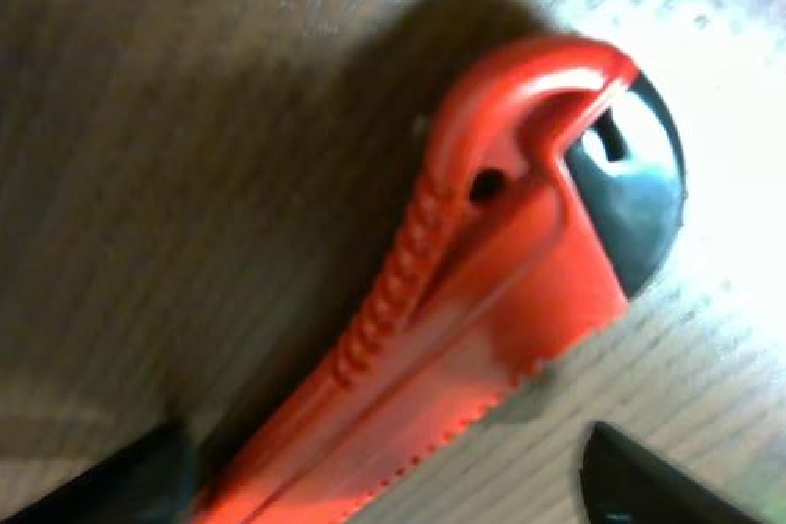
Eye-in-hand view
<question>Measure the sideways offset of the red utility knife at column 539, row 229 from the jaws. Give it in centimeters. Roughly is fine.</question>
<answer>2 to the right</answer>
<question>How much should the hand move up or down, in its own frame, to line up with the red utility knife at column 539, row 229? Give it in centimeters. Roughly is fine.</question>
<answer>5 up</answer>
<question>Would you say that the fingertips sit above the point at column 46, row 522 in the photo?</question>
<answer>yes</answer>
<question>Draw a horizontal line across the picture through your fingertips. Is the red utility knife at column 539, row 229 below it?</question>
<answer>no</answer>
